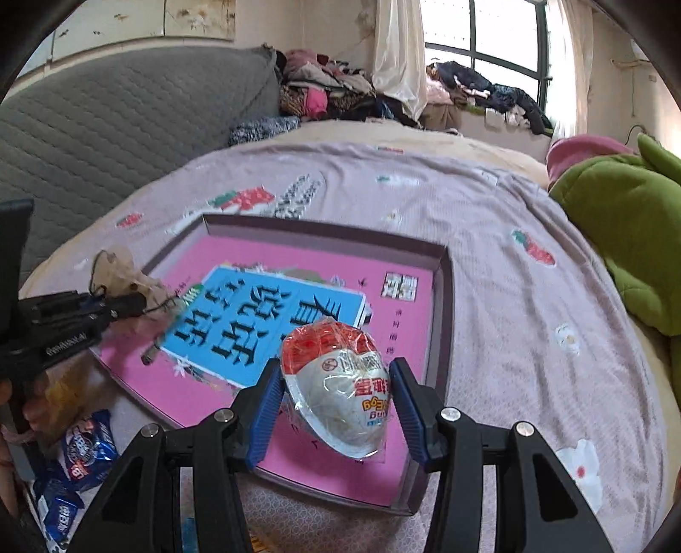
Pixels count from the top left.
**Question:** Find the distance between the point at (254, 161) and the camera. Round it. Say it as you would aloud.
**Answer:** fifty-five centimetres

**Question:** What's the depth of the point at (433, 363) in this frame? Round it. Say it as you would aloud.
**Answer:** seventeen centimetres

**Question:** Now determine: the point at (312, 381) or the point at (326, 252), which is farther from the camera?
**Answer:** the point at (326, 252)

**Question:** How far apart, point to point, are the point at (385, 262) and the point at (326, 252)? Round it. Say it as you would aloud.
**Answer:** six centimetres

